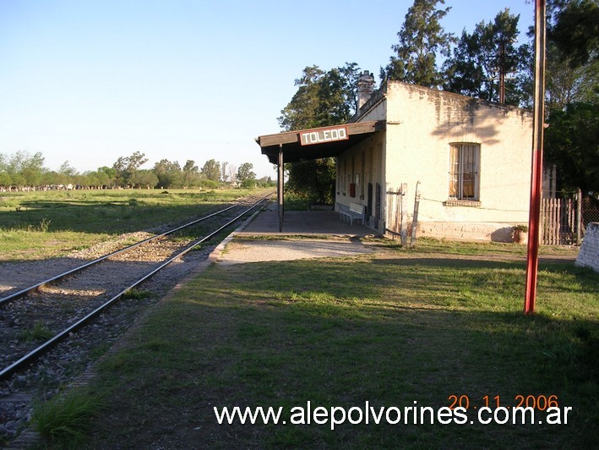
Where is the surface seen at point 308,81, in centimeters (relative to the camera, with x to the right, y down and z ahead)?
(81, -1251, 4556)

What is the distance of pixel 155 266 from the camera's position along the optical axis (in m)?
12.9

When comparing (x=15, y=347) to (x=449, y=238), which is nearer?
(x=15, y=347)

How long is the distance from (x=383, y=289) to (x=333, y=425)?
4793 millimetres

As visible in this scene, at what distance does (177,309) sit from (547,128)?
17.6 meters

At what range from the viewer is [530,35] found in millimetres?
19024

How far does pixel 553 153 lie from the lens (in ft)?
65.9

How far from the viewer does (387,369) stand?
4.77m

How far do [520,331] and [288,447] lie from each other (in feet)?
11.6

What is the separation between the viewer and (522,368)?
15.6 ft

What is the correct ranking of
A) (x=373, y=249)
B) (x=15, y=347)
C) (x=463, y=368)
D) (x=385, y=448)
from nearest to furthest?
(x=385, y=448) < (x=463, y=368) < (x=15, y=347) < (x=373, y=249)

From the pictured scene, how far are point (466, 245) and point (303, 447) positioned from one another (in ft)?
42.6

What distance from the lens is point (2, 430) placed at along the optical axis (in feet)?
13.1

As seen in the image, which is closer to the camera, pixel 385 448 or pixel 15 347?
pixel 385 448

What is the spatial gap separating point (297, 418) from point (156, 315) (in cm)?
361

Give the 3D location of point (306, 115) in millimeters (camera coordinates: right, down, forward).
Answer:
(539, -8698, 41468)

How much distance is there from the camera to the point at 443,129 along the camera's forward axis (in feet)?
56.2

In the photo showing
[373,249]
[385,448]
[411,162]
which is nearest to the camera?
[385,448]

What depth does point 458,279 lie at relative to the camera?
30.4ft

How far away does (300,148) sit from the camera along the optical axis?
21.5m

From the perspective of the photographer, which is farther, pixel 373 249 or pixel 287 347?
pixel 373 249

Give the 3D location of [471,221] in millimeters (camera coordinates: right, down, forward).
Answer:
(5716, -126, 17292)

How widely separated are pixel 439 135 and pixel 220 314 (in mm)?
12298
